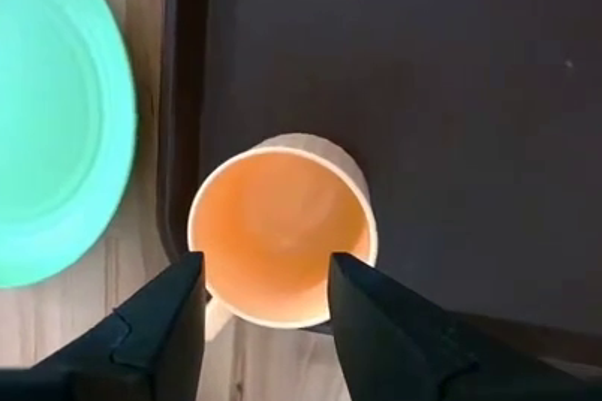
Do we move right or left to line up with the orange cup at pixel column 282, row 232?
Right
What forward advance puts the fingertips level with the orange cup at pixel column 282, row 232? Use cm. Roughly is fine. Spell it out.
Eighteen centimetres
